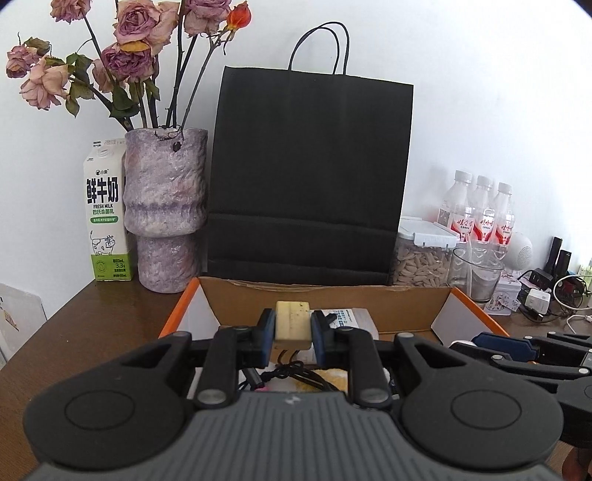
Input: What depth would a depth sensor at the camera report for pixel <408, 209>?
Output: 46.5 cm.
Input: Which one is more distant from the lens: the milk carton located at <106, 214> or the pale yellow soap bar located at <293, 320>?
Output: The milk carton.
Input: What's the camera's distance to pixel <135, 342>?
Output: 27.0 cm.
